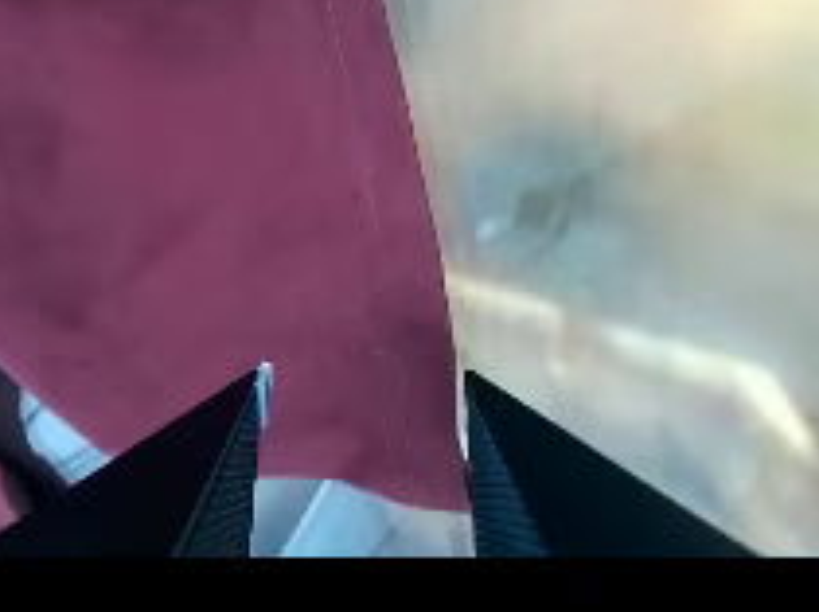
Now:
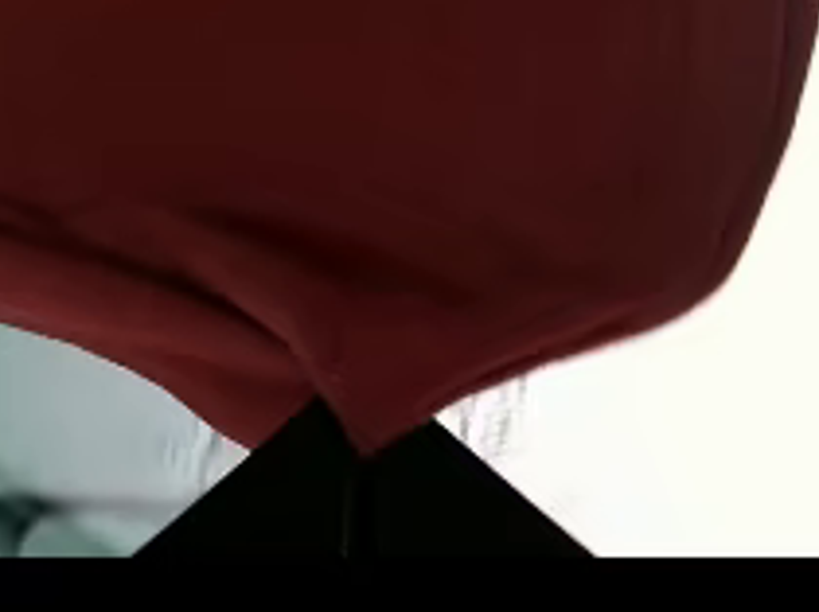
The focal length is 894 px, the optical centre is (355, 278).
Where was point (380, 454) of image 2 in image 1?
on the gripper
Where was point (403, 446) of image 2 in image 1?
on the gripper
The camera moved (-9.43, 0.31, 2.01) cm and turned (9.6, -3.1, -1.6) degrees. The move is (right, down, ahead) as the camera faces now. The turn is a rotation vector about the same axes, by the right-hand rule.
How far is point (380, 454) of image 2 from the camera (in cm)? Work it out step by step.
Match in image 1: it moves with the camera, so can't triangulate
Depth by eye: about 13.5 cm
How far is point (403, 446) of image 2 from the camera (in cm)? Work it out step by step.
Match in image 1: it moves with the camera, so can't triangulate
Depth by eye: about 13.1 cm
